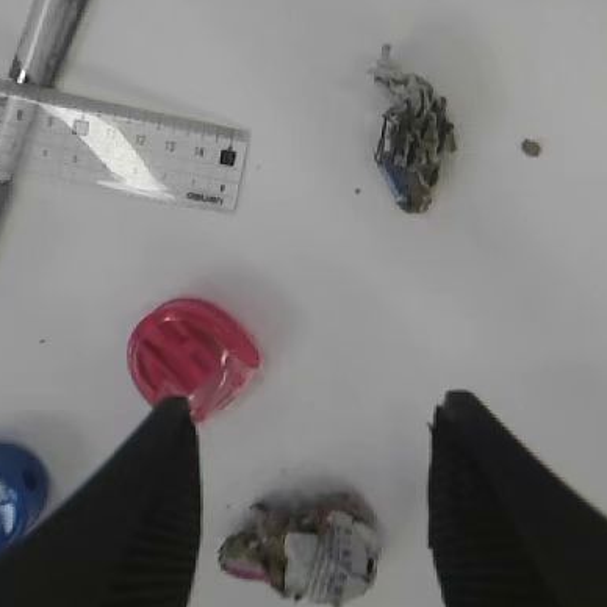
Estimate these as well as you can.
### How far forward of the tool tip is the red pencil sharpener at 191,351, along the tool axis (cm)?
Approximately 12.3cm

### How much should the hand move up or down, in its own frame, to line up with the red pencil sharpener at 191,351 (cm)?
6.3cm down

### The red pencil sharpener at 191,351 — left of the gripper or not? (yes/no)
Yes

